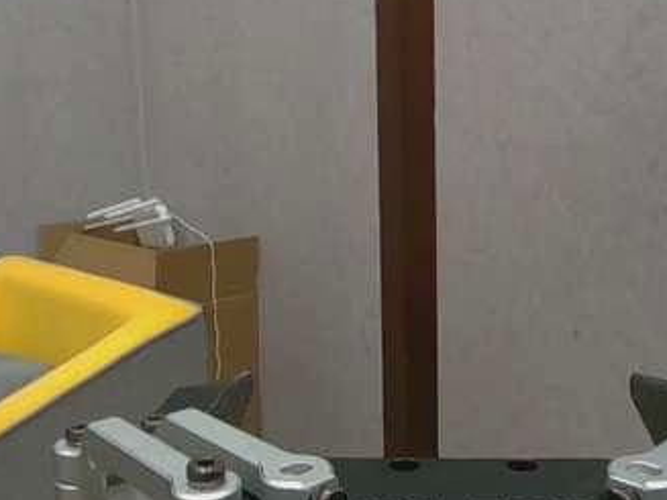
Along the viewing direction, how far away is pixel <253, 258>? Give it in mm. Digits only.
2099
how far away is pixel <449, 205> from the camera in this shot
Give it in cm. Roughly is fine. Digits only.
166
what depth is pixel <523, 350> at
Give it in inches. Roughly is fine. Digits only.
62
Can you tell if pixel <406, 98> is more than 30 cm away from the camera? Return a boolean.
True
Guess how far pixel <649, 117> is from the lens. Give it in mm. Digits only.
1324
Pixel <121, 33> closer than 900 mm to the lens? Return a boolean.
False
